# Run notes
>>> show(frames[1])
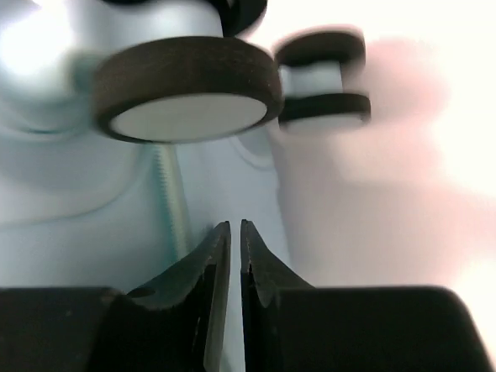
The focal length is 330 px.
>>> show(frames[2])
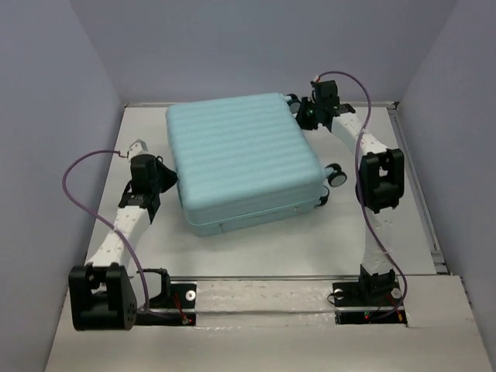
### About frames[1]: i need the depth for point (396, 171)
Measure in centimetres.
22.5 cm.

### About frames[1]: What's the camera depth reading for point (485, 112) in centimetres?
20.2 cm.

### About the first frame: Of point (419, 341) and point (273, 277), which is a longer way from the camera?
Point (273, 277).

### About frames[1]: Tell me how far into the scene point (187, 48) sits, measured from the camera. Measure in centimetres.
8.9 cm.

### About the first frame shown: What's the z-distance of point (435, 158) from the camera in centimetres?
21.5 cm.

